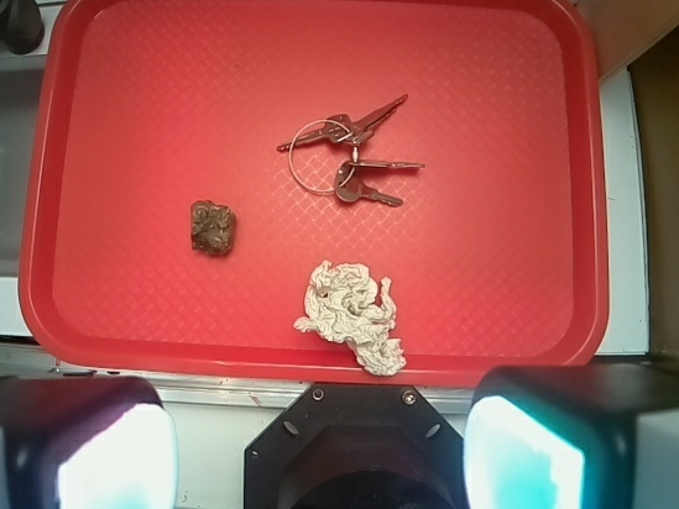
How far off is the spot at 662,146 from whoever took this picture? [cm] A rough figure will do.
About 30 cm from the camera.

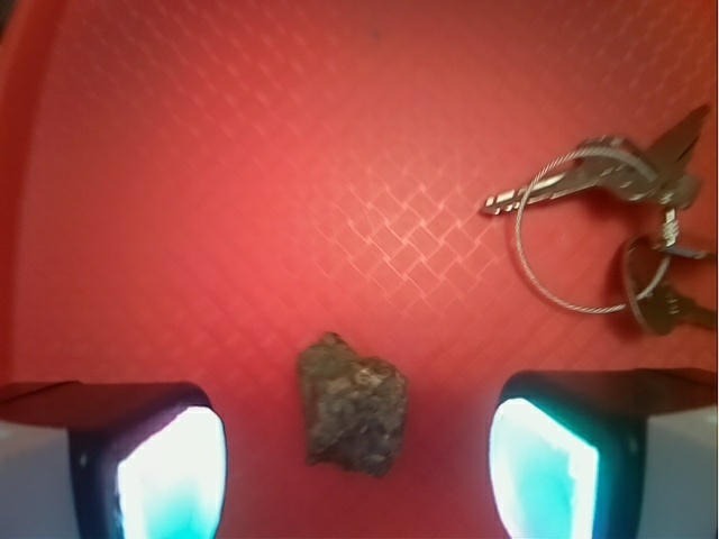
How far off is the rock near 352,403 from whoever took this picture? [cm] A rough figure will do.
About 11 cm from the camera.

